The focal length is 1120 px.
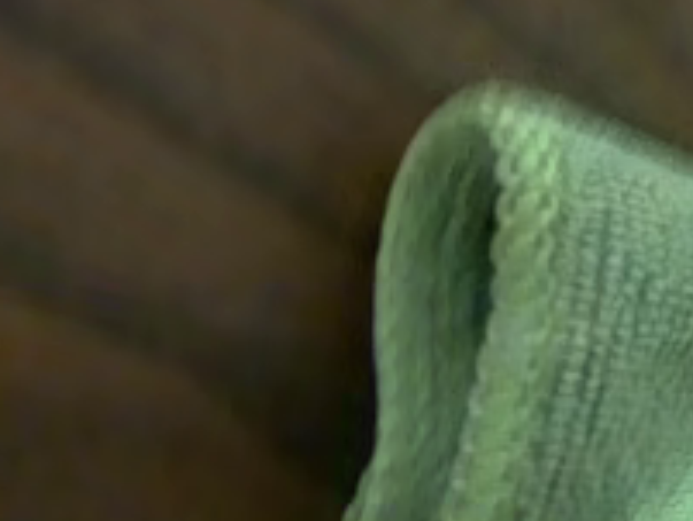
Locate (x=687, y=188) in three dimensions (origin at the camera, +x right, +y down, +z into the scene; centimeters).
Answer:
(3.2, -0.7, 10.0)

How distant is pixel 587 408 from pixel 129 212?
0.04 meters

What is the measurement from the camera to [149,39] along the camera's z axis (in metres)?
0.09

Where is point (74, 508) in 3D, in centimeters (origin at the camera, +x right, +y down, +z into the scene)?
(-1.9, 1.8, 8.8)

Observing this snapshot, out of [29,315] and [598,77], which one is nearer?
[29,315]

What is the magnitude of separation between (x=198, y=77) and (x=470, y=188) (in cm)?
2.3

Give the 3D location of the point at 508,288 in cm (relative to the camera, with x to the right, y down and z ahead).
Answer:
(1.4, 0.2, 9.2)

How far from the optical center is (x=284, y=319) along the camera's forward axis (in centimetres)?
9.4

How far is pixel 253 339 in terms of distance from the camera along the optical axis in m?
0.09

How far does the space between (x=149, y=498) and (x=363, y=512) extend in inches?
0.67

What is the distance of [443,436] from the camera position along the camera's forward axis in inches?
3.73

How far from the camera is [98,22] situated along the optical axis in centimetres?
8.3

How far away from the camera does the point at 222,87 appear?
0.290 feet

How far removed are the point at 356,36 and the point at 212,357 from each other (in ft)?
0.09

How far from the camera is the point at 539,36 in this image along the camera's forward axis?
4.01 inches

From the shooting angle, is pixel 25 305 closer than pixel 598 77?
Yes

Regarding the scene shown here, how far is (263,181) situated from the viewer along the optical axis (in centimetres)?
9.1

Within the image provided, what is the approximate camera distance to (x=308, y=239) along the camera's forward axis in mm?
94
